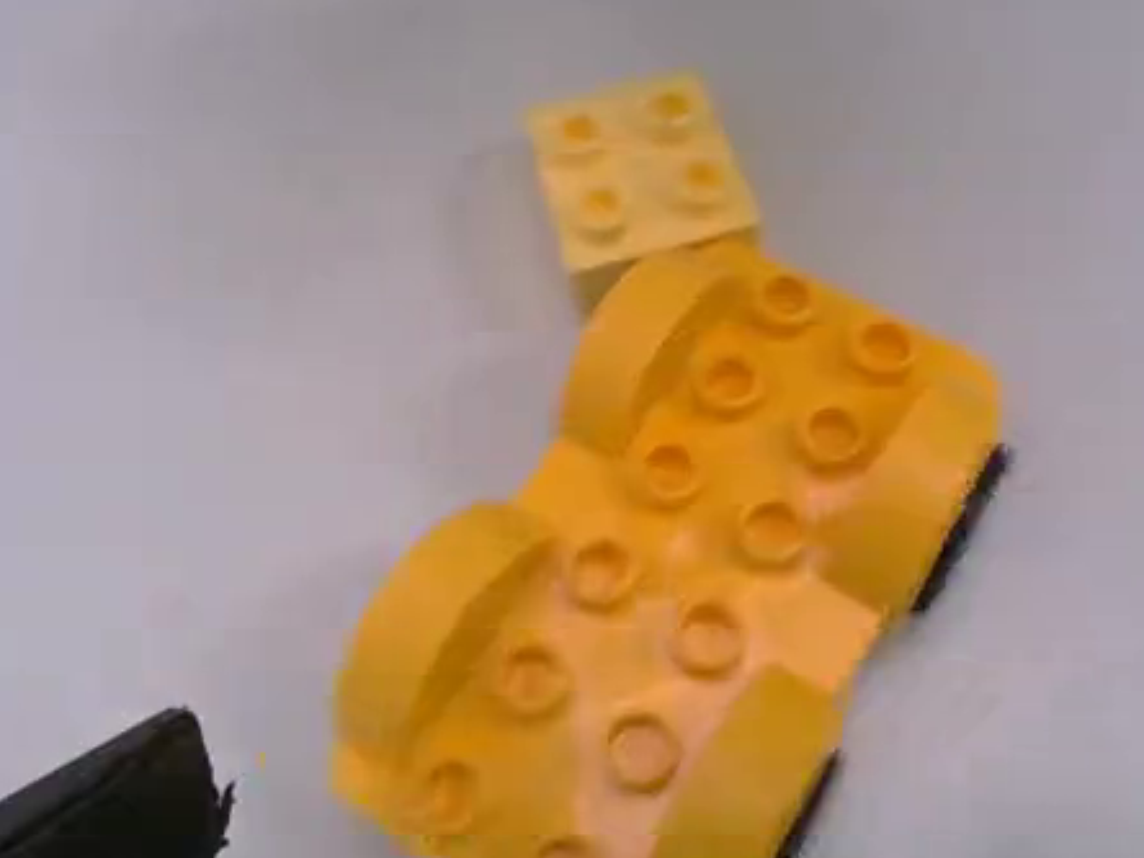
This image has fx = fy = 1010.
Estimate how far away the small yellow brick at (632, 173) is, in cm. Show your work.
Real span ≈ 3.2 cm
Endpoints: (545, 201), (727, 144)
Span in pixels = √((727 - 545)² + (201 - 144)²) = 191 px
Distance = focal length · real span / span in pixels = 1010 · 3.2 / 191 = 16.9 cm
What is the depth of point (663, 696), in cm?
12.3
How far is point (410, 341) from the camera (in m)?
0.176
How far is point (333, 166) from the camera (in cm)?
19.7
